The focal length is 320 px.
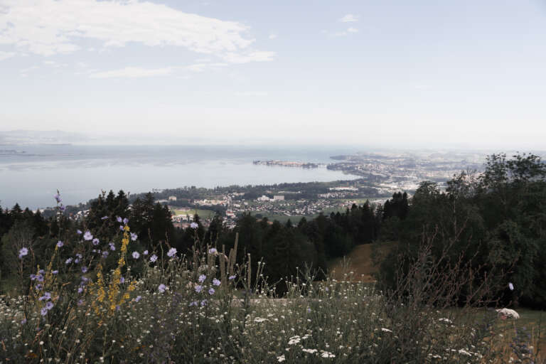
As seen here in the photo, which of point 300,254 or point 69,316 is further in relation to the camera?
point 300,254

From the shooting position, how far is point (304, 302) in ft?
11.7

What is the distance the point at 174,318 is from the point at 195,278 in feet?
2.28

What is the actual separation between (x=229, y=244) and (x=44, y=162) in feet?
175

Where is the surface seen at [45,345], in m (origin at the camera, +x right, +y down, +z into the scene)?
(-1.87, 1.34, 2.60)

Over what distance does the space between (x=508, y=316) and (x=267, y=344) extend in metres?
2.73

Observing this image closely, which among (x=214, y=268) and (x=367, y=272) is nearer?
(x=214, y=268)

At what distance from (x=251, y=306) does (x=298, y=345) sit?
37.5 inches

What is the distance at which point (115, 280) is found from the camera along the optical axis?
9.50 ft

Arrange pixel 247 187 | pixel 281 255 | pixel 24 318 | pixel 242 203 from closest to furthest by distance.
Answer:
pixel 24 318, pixel 281 255, pixel 242 203, pixel 247 187

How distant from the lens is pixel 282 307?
147 inches

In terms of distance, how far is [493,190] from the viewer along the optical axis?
15.0 m

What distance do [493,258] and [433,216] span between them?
3117 mm

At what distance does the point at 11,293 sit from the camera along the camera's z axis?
3951 millimetres

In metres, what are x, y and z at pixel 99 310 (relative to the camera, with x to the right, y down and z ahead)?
(-1.66, 1.22, 3.03)

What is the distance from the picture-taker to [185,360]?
2.57 metres

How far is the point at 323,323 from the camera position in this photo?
9.83 ft

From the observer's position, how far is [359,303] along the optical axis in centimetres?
341

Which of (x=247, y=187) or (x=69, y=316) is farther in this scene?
(x=247, y=187)

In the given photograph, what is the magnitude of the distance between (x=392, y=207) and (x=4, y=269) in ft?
127

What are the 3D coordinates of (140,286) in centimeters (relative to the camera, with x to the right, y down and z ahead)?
(-181, 143, 434)

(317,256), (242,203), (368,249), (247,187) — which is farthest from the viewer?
(247,187)

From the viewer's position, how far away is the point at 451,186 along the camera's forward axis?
15.8 m
